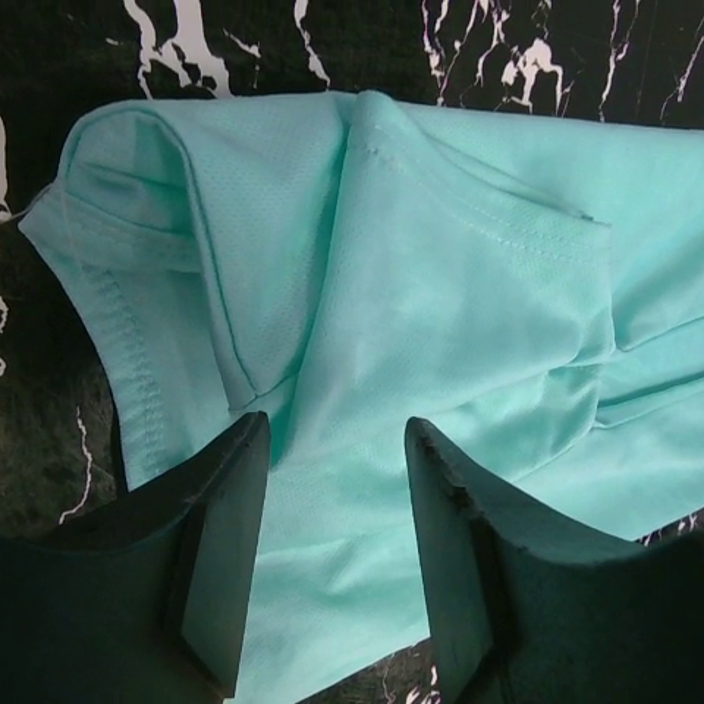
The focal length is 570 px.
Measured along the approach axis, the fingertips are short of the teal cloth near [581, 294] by 3.4 in.
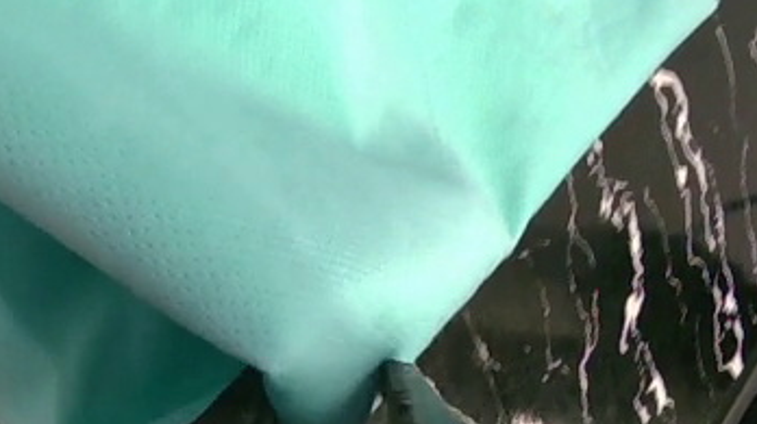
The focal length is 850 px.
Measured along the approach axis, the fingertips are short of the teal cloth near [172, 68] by 1.6 in.
